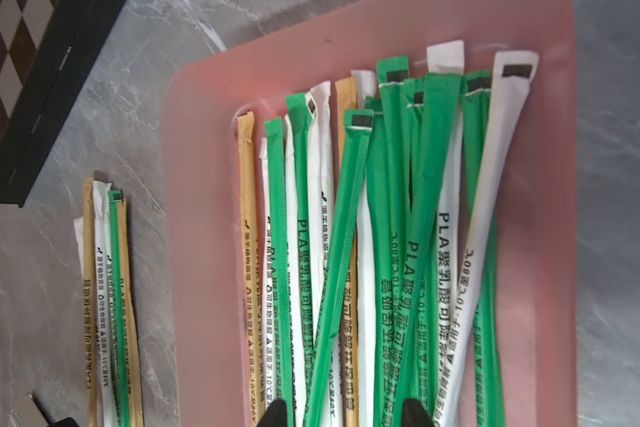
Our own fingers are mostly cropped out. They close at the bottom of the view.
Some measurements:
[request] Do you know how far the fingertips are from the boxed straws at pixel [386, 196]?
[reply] Approximately 9.3 cm.
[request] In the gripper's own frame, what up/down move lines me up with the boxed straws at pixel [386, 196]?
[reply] 3.0 cm up.
